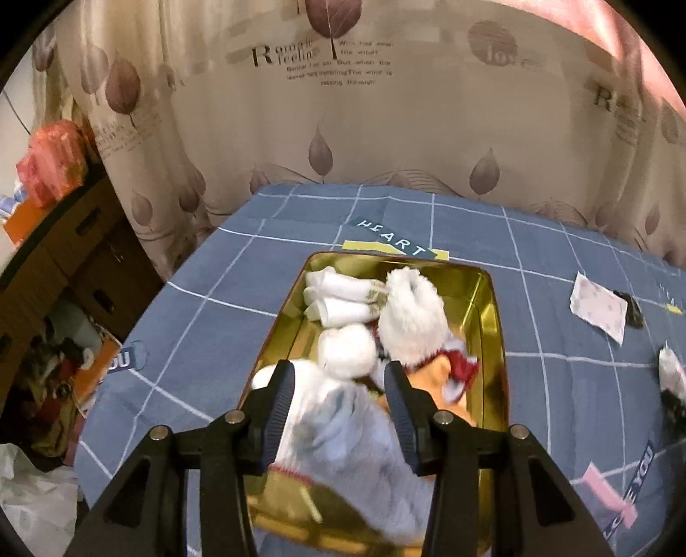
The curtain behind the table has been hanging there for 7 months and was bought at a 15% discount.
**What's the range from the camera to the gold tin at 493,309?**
Somewhere near 18.8 cm.

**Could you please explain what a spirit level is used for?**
A spirit level is used to check whether a surface is perfectly horizontal or vertical.

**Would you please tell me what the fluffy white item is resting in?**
The fluffy white item is resting in the shiny gold tray.

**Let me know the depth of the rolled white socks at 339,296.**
The depth is 20.0 cm.

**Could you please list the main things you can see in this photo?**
Gold tray, soft items, tablecloth, curtain, wooden furniture, black gripper

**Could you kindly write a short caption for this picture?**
A black gripper reaches over a container of soft items on a table by a patterned curtain.

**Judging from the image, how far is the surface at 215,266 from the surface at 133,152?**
Around 35.3 cm.

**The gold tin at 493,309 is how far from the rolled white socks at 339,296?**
Approximately 12.6 cm.

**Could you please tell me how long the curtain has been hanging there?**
The curtain has been hanging there for 7 months.

